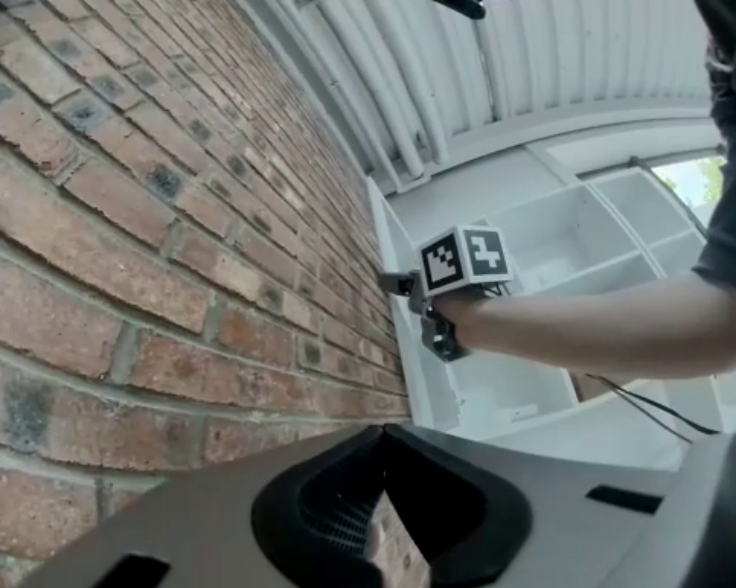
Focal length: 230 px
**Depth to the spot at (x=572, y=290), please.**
53.3 cm

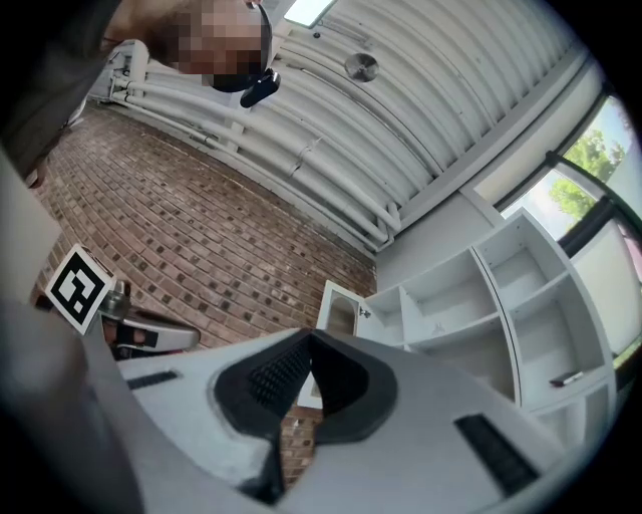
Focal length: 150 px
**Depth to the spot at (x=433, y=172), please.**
111.7 cm

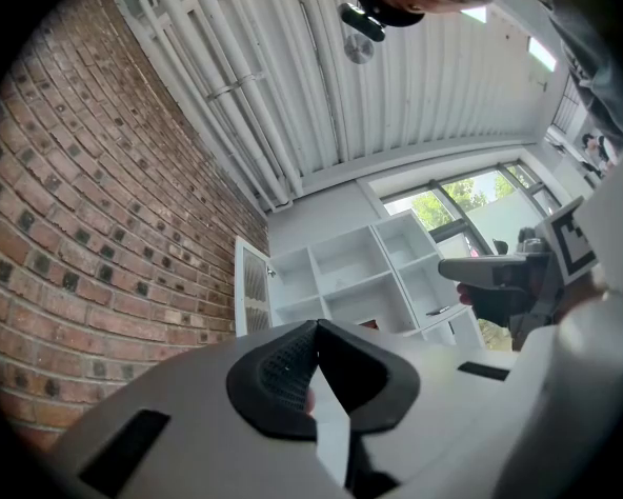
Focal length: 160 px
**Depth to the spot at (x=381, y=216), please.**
131.7 cm

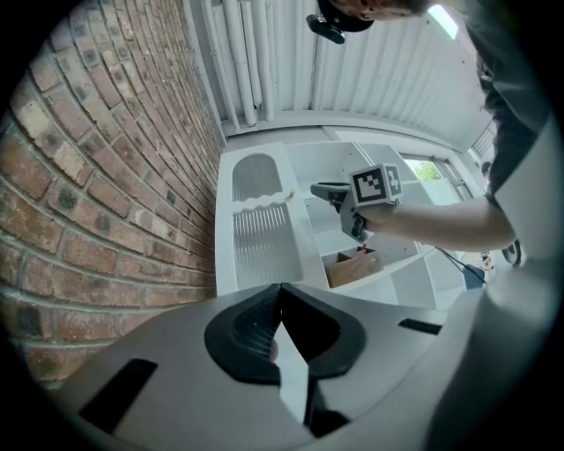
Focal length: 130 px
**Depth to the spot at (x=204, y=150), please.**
62.9 cm

